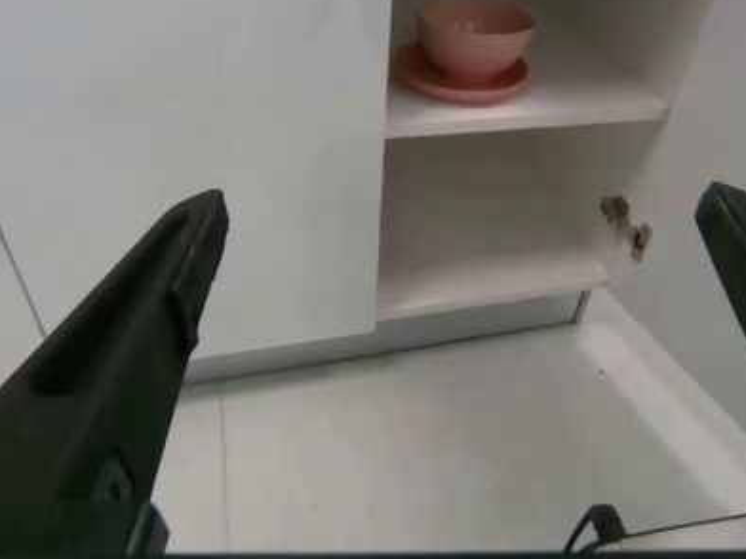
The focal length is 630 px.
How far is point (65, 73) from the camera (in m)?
0.514
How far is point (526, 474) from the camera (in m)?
0.789
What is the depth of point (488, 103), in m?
0.710
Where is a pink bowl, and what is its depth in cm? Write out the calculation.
Pixel: (476, 54)
Edges: (421, 40), (530, 40)
Size in the image = 530 - 421 = 109 px
Actual size ≈ 12.4 cm
Distance = focal length × actual size / size in the image = 630 × 12.4 / 109 = 71.7 cm
